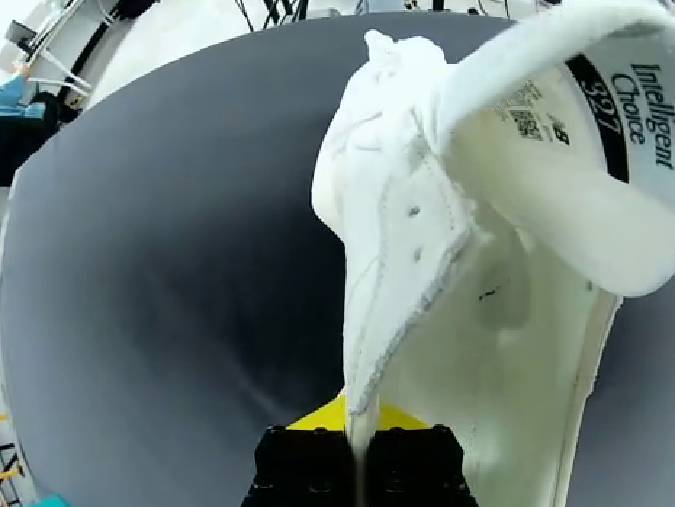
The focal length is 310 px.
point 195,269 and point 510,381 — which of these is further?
point 195,269

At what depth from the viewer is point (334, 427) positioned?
0.089 m

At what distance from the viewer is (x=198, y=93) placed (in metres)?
0.262

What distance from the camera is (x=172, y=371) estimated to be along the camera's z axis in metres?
0.215

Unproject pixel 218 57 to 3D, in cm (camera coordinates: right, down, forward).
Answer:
(-13.4, -21.7, 26.9)

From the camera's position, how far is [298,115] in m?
0.229

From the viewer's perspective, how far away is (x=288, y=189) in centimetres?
21.8

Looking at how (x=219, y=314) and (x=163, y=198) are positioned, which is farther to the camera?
(x=163, y=198)

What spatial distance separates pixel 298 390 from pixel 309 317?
0.166 feet

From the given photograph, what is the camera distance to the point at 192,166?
0.797 feet

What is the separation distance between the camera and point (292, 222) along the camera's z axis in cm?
21.2

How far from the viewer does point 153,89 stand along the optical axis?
0.286 metres

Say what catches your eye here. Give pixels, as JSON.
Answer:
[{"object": "shoe", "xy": [508, 317]}]

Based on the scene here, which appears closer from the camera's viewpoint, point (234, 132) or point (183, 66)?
point (234, 132)

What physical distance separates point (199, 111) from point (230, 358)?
0.228m

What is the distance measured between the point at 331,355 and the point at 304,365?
0.068 feet

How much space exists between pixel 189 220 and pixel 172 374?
128 mm

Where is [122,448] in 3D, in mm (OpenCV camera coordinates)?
(-237, 197, 217)
